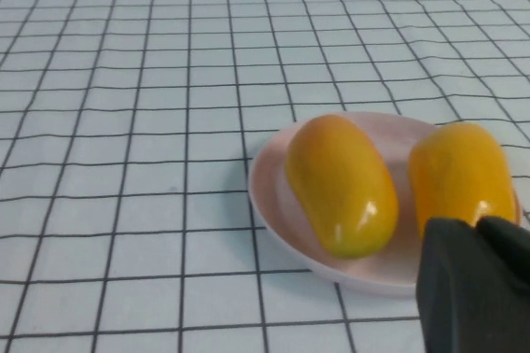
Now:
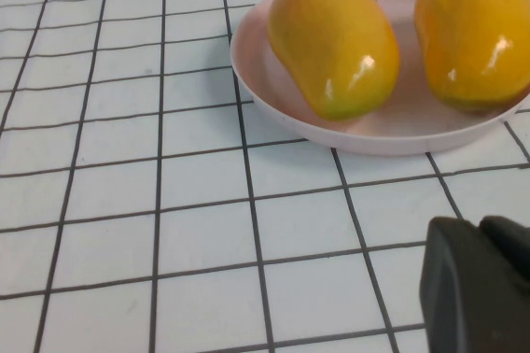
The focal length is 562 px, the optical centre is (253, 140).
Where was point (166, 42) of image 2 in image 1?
[189, 161]
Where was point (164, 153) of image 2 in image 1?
[187, 272]
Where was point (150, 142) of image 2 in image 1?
[174, 260]
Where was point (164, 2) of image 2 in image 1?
[187, 120]
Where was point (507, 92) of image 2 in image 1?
hidden
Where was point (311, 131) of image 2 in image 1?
[318, 267]
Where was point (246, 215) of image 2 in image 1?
[259, 340]
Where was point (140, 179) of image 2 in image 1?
[165, 296]
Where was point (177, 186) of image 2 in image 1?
[198, 305]
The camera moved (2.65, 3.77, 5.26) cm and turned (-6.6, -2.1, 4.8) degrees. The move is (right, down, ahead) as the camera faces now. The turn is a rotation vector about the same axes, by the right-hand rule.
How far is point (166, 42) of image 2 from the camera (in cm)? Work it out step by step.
Same point in image 1: (189, 161)
Lens distortion: small
Corrected for the turn = (189, 161) rotated by (6.6, 2.1, -4.8) degrees = (209, 101)
Disparity in y = 101 - 42 = 59 px
Pixels from centre = 101 - 140 = -39 px
Depth = (focal length × move down - pixels from centre × move ahead) / disparity = (562 × 3.77 - (-39) × 5.26) / 59 = (2118.74 - (-205.14)) / 59 = 2323.88 / 59 = 39.4 cm
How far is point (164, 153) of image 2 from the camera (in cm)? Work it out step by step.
Same point in image 1: (187, 272)
Lens distortion: small
Corrected for the turn = (187, 272) rotated by (6.6, 2.1, -4.8) degrees = (217, 209)
Disparity in y = 209 - 153 = 56 px
Pixels from centre = 209 - 140 = 69 px
Depth = (focal length × move down - pixels from centre × move ahead) / disparity = (562 × 3.77 - 69 × 5.26) / 56 = (2118.74 - 362.94) / 56 = 1755.8 / 56 = 31.4 cm
